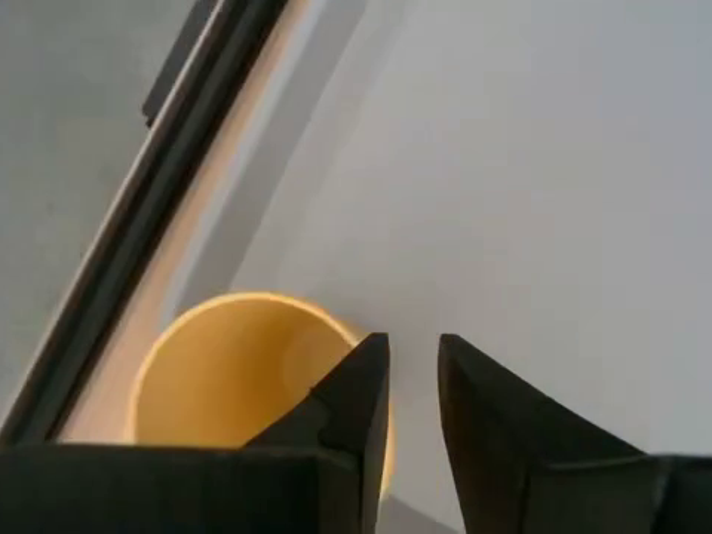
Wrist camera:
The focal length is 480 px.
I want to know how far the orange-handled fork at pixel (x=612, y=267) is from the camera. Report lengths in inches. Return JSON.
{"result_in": null}

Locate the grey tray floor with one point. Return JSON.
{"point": [602, 193]}

